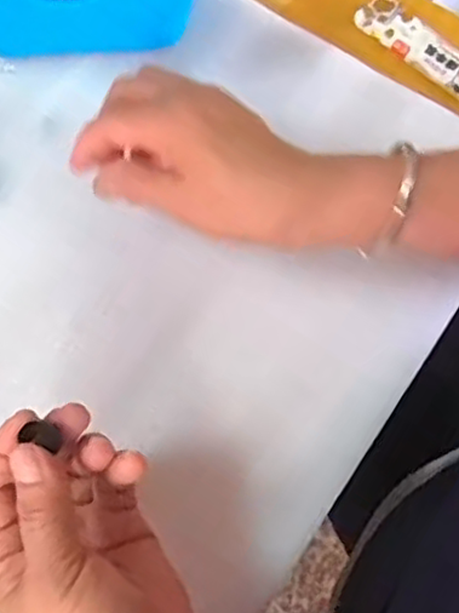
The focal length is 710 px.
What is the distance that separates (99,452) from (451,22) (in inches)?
14.22

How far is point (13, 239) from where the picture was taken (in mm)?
399

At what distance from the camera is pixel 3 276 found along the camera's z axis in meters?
0.394

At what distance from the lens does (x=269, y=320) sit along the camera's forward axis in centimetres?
39.5

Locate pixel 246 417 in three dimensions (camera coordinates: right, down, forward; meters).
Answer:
(0.009, 0.061, 0.391)

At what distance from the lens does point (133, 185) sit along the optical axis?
1.189 feet

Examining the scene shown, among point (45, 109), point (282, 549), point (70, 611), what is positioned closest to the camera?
point (70, 611)

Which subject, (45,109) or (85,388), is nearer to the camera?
(85,388)

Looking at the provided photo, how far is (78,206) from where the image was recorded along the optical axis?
0.401 meters

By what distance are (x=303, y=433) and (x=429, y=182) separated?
14.8 centimetres

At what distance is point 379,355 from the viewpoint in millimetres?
391

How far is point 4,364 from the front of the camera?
38.2 cm

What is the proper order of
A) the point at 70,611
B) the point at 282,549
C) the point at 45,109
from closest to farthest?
the point at 70,611, the point at 282,549, the point at 45,109

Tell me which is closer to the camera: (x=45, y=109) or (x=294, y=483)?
(x=294, y=483)

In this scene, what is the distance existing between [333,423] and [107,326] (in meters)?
0.136

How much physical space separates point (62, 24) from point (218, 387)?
0.228m

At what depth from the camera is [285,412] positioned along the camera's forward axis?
393 mm

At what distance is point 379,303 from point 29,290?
194mm

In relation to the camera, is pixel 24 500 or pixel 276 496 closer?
pixel 24 500

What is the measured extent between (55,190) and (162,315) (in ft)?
0.313

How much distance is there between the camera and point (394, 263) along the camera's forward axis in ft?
1.255

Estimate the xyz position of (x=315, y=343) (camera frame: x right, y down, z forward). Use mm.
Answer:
(48, 21, 394)

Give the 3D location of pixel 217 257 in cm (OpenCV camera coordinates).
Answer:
(-0.7, -2.7, 39.7)
